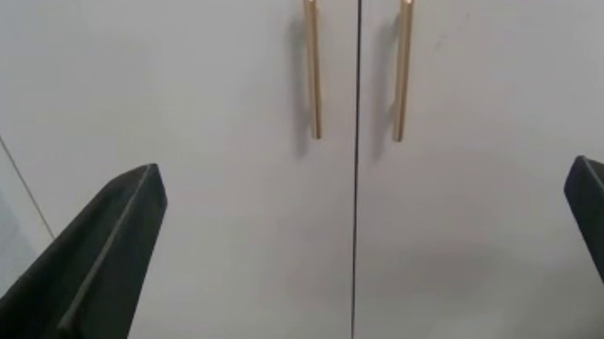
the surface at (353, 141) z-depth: 21 inches
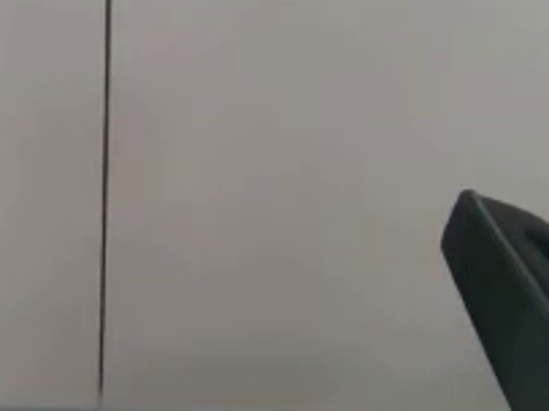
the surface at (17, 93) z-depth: 20 inches
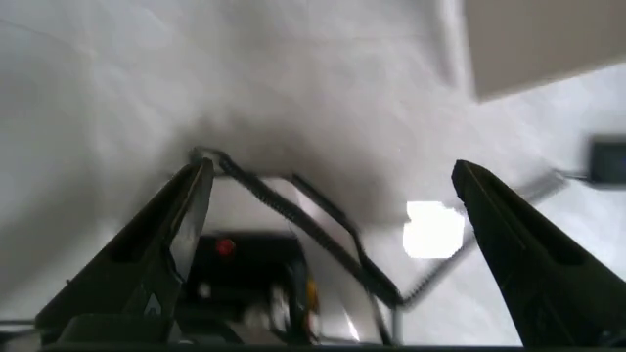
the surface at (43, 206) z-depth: 27 inches
